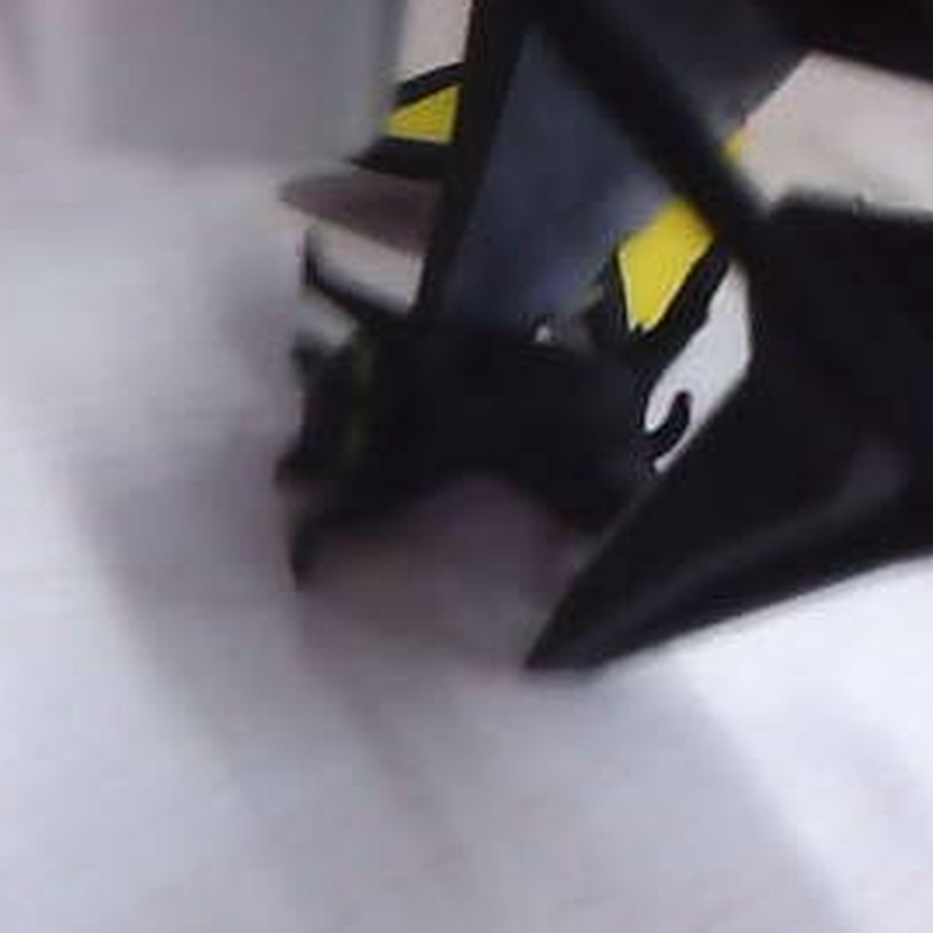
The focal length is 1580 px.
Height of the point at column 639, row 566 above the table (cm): 3
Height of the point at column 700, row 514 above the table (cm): 4
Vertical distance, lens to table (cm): 16
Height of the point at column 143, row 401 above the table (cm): 0
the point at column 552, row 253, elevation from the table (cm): 3
